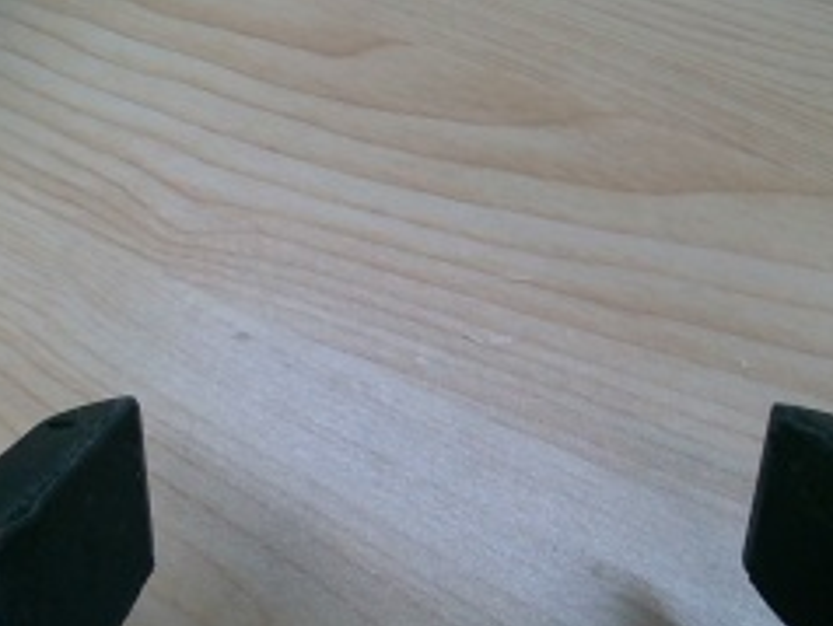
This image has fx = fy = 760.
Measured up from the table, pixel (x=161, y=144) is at 0.00 m.
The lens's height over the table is 0.11 m.
